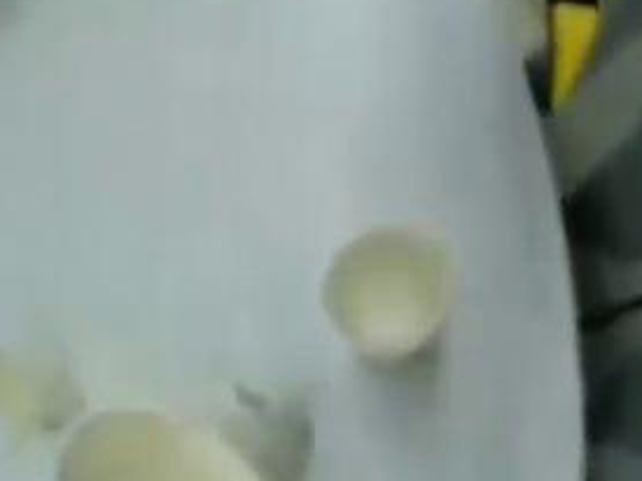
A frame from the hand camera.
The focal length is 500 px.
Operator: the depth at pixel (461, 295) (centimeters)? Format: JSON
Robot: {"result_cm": 37.0}
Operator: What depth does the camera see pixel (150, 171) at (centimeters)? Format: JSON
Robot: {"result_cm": 43.6}
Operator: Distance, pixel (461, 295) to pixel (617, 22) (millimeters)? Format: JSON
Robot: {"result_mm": 254}
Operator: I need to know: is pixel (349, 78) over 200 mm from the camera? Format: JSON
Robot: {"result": true}
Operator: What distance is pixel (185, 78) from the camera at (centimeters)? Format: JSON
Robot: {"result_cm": 45.2}
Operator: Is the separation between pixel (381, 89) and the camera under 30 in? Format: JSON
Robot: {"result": true}
